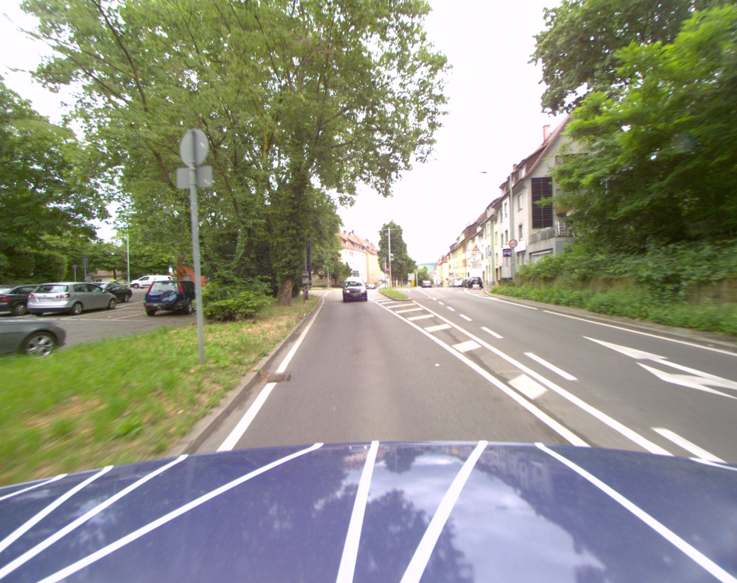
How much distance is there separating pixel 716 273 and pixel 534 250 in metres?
19.8

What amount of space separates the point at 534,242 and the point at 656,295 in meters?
20.4

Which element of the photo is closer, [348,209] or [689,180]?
[689,180]

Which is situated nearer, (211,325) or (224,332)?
(224,332)

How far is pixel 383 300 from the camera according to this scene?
21.7m

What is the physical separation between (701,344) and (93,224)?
134 feet

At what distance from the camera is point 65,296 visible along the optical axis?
14964 mm

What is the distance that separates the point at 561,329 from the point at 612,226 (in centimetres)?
1010

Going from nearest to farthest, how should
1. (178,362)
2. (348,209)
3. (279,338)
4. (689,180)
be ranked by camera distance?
(178,362) → (279,338) → (689,180) → (348,209)

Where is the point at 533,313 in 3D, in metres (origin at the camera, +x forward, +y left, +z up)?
(12.56, -6.58, -0.85)

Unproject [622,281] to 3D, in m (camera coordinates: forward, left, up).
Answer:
(11.06, -8.97, 0.37)

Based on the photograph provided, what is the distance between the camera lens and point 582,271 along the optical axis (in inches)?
527

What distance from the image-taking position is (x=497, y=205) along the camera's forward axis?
38531 mm

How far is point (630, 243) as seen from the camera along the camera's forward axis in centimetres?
1268

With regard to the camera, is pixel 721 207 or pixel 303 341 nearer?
pixel 303 341

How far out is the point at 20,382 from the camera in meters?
4.68

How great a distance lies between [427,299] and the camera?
20.8 metres

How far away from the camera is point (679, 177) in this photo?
352 inches

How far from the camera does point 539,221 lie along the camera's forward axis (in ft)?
92.1

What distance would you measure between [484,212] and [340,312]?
62352mm

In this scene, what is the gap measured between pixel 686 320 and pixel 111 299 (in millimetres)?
24126

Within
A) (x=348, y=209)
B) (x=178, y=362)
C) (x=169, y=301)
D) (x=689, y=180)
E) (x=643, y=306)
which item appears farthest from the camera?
(x=348, y=209)

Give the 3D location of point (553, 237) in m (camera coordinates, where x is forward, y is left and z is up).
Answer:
(23.73, -13.98, 4.07)
